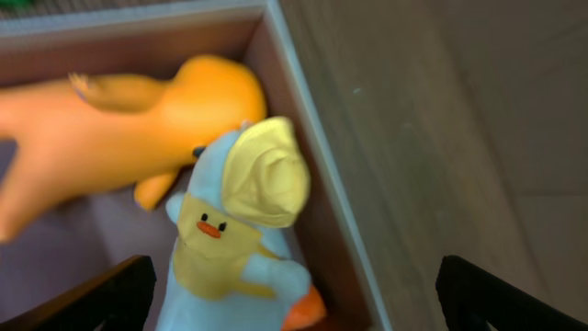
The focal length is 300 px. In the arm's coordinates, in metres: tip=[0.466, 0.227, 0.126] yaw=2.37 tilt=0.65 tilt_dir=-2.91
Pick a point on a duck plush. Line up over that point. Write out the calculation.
Duck plush: at (234, 240)
Where the gripper would land: (243, 243)
Error right in the picture ≈ -0.004 m
Error up in the picture ≈ 0.001 m
Picture right, in the arm's axes = (cos(yaw), sin(yaw)) = (cos(2.37), sin(2.37)) = (-0.717, 0.697)
Picture up, in the arm's axes = (-sin(yaw), cos(yaw)) = (-0.697, -0.717)
Move = error right × picture right + error up × picture up = -0.004 × (-0.717, 0.697) + 0.001 × (-0.697, -0.717) = (0.002, -0.004) m
Goal = tip + move = (0.466, 0.227) + (0.002, -0.004) = (0.468, 0.223) m
Length of the move = √(0.002² + (-0.004)²) = 0.004 m
Lined up before the move (within 0.02 m)? 0.004 < 0.02, so yes
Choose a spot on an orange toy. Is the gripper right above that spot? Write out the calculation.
Orange toy: at (120, 110)
Where the gripper would land: (243, 243)
Error right in the picture ≈ -0.061 m
Error up in the picture ≈ 0.065 m
Picture right, in the arm's axes = (cos(yaw), sin(yaw)) = (cos(2.37), sin(2.37)) = (-0.717, 0.697)
Picture up, in the arm's axes = (-sin(yaw), cos(yaw)) = (-0.697, -0.717)
Move = error right × picture right + error up × picture up = -0.061 × (-0.717, 0.697) + 0.065 × (-0.697, -0.717) = (-0.002, -0.089) m
Goal = tip + move = (0.466, 0.227) + (-0.002, -0.089) = (0.464, 0.138) m
Length of the move = √((-0.002)² + (-0.089)²) = 0.089 m
Lined up (within 0.02 m)? 0.089 ≥ 0.02, so no
